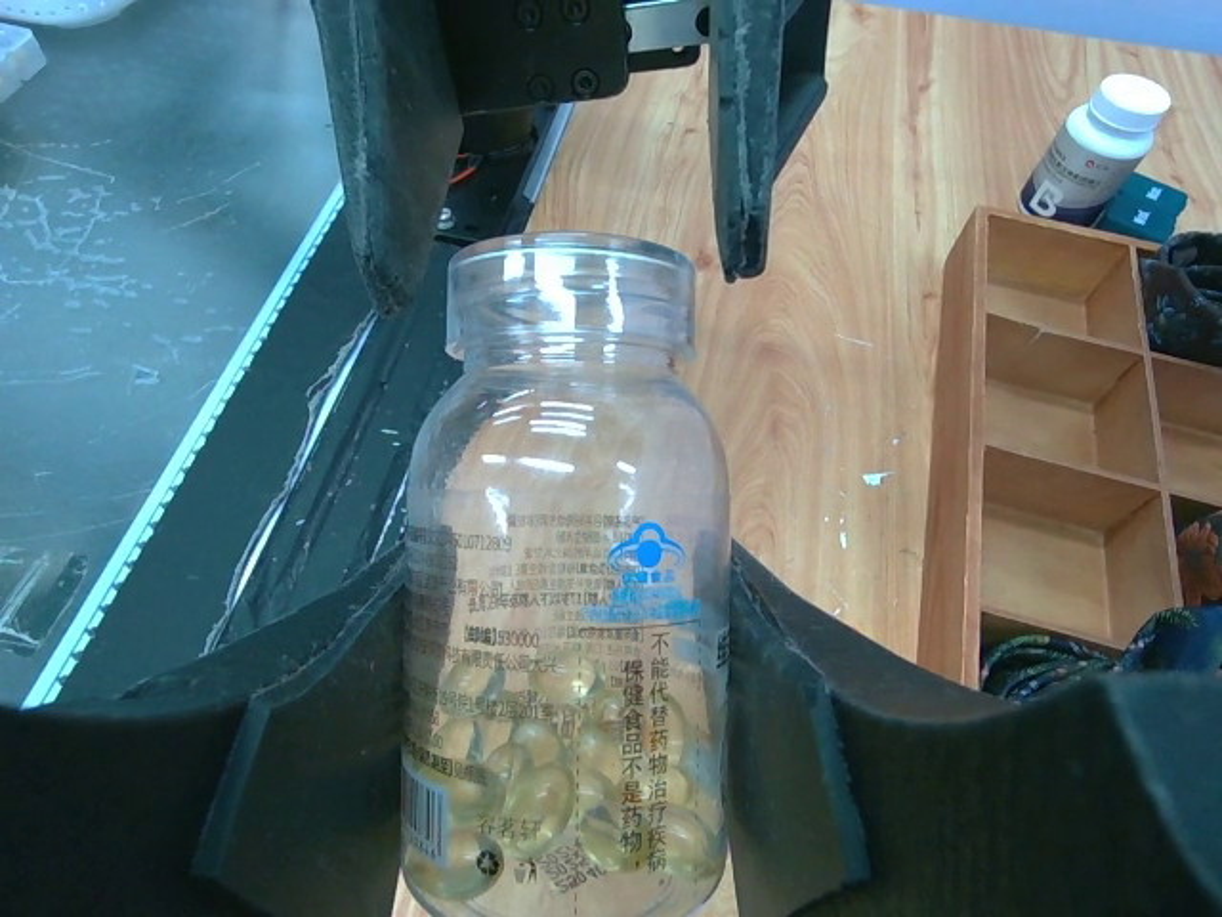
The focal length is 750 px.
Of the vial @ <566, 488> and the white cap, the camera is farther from the white cap.
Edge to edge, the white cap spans 3.7 centimetres.
